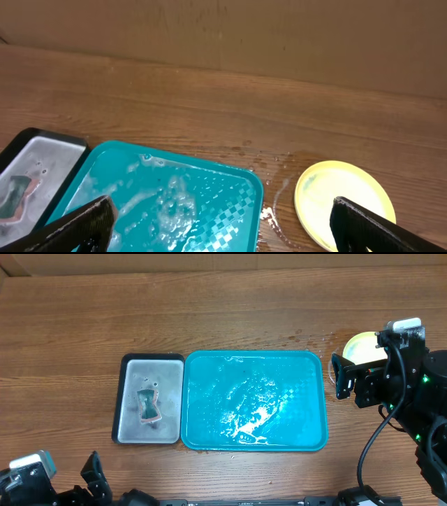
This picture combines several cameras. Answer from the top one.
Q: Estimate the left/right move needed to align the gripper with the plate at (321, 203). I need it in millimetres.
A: 204 to the right
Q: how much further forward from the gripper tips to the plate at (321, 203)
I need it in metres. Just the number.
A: 0.285
